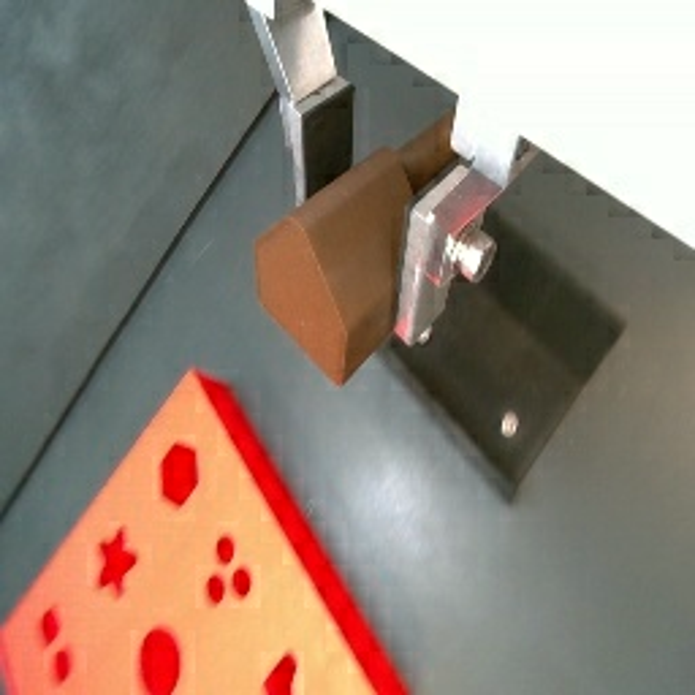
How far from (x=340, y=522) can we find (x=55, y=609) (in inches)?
9.06

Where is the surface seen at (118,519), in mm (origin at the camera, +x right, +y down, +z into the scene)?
(-167, 96, 319)

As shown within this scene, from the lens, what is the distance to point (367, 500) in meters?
0.312

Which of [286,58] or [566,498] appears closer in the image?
[286,58]

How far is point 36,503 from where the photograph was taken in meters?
0.413

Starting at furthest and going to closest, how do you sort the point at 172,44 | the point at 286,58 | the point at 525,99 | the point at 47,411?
1. the point at 47,411
2. the point at 172,44
3. the point at 286,58
4. the point at 525,99

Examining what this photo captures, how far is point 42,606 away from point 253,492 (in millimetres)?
194

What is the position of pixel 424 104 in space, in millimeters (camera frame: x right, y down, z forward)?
(72, -155, 354)

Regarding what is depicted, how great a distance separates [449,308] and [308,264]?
0.213 meters

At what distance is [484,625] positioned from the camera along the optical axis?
0.274 m

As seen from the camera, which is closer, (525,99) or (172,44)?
(525,99)

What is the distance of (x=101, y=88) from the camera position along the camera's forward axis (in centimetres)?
35.7

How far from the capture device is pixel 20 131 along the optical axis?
34.8 cm

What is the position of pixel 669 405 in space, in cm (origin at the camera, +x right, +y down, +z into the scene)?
(20.7, 2.6, 26.4)

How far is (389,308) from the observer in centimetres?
12.9

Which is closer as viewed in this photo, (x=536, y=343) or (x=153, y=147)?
(x=536, y=343)

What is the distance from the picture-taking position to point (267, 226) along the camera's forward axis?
0.383 meters

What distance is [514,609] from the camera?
0.271m

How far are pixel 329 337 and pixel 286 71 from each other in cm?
6.1

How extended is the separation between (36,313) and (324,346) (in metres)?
0.376

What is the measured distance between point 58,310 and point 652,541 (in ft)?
1.587

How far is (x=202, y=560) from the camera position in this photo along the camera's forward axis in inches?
11.46

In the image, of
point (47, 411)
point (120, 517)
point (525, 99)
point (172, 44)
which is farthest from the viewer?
point (47, 411)
